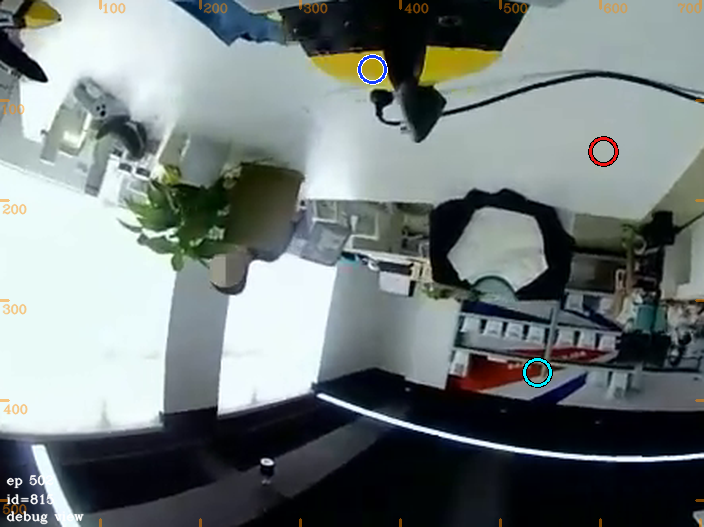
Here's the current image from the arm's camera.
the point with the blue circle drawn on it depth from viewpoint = 8.6 cm
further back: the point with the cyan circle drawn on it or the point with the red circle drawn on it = The point with the cyan circle drawn on it
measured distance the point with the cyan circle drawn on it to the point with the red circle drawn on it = 499.3 cm
